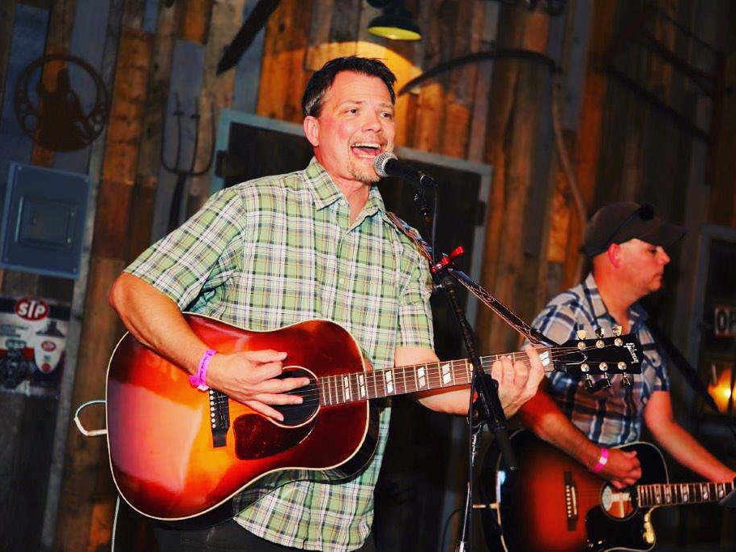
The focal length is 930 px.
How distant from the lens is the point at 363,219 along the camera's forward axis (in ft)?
9.59

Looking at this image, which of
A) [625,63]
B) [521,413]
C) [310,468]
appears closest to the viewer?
[310,468]

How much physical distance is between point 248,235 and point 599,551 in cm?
216

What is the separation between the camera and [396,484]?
5486mm

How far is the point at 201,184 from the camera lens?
5.09 meters

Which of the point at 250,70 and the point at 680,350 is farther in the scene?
the point at 680,350

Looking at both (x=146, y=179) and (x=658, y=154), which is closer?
(x=146, y=179)

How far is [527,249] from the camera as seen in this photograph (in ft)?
19.5

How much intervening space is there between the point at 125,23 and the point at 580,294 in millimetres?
2797

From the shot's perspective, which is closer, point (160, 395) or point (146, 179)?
point (160, 395)

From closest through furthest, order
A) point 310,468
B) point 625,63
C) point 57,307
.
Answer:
point 310,468 < point 57,307 < point 625,63

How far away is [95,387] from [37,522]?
0.74 metres

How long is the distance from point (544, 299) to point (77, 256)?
114 inches

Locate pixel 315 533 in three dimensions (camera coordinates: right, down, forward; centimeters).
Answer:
(-15, 73, 263)

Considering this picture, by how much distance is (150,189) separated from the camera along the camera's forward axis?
5.00 metres

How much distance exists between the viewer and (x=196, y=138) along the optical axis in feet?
16.7

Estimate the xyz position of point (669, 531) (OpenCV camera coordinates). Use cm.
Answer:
(204, 173, 630)

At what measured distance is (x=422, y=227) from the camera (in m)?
5.78

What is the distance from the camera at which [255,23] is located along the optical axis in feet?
17.0

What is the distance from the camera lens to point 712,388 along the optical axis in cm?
639

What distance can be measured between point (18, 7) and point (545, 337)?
11.8ft

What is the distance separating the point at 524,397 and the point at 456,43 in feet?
12.1

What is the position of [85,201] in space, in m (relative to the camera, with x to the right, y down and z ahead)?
(-1.49, -0.39, 4.88)
